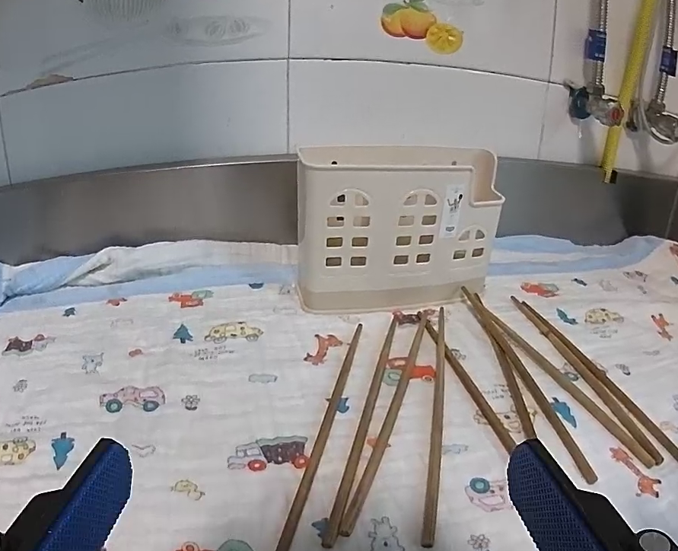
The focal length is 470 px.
Q1. How far is the spot at (596,399) from where the picture was taken, in meters? Reply in plain English.
A1. 0.342 m from the camera.

Q2. How far back from the lens is the spot at (218,336), in meters? Reply in plain English.
A2. Depth: 0.398 m.

Q3. Taking depth into account, what's the distance between the spot at (384,133) and the spot at (155,148), in meters? Reply in plain English.
A3. ~0.258 m

Q4. What is the depth separation between the spot at (145,23) and the spot at (155,148), the farther of the two, in meters? Reply in plain English.
A4. 0.068 m behind.

Q5. How far apart are the spot at (575,545) and the spot at (218,336) in real space, point to point, in meters? Reply in plain English.
A5. I'd say 0.361 m.

